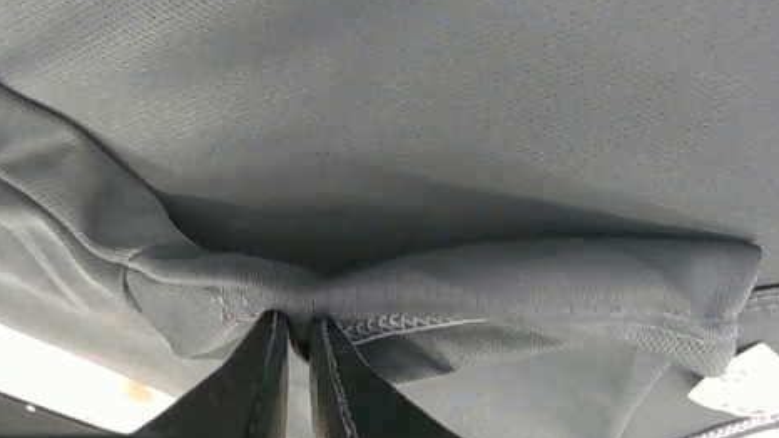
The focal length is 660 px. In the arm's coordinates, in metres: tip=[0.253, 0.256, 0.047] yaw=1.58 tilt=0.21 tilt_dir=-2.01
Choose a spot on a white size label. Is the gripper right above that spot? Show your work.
White size label: pixel (759, 383)
Going straight down, the gripper lands at: (325, 207)
Error right in the picture ~ 0.132 m
Error up in the picture ~ -0.048 m
Picture right, in the arm's axes = (cos(yaw), sin(yaw)) = (cos(1.58), sin(1.58)) = (-0.009, 1.000)
Picture up, in the arm's axes = (-sin(yaw), cos(yaw)) = (-1.000, -0.009)
Move = error right * picture right + error up * picture up = 0.132 * (-0.009, 1.000) + (-0.048) * (-1.000, -0.009) = (0.047, 0.132) m
Target = tip + move = (0.253, 0.256) + (0.047, 0.132) = (0.300, 0.388) m
Distance to move = sqrt(0.047**2 + 0.132**2) = 0.140 m
Lined up (within 0.02 m)? 0.140 >= 0.02, so no
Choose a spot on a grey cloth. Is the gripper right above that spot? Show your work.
Grey cloth: pixel (473, 97)
Going straight down, the gripper lands at: (325, 207)
Error right in the picture ~ 0.032 m
Error up in the picture ~ 0.040 m
Picture right, in the arm's axes = (cos(yaw), sin(yaw)) = (cos(1.58), sin(1.58)) = (-0.009, 1.000)
Picture up, in the arm's axes = (-sin(yaw), cos(yaw)) = (-1.000, -0.009)
Move = error right * picture right + error up * picture up = 0.032 * (-0.009, 1.000) + 0.040 * (-1.000, -0.009) = (-0.040, 0.032) m
Target = tip + move = (0.253, 0.256) + (-0.040, 0.032) = (0.213, 0.288) m
Distance to move = sqrt((-0.040)**2 + 0.032**2) = 0.051 m
Lined up (within 0.02 m)? 0.051 >= 0.02, so no
